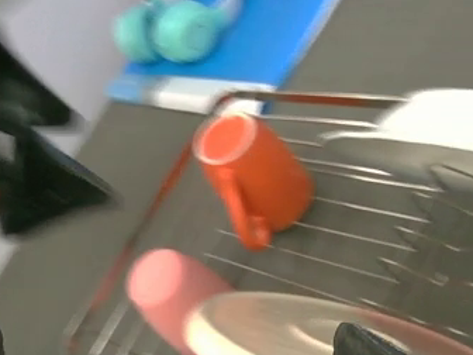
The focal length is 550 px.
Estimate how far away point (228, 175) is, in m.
0.479
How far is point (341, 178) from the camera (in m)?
0.562
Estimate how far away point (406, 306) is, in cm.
46.2
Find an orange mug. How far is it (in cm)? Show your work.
Position in the image: (263, 188)
Endpoints: (226, 116), (285, 227)
Apparent size = √((285 - 226)² + (227 - 116)²) = 126 px
True size ≈ 11.8 cm
Depth = focal length × true size / apparent size = 550 × 11.8 / 126 = 51.5 cm
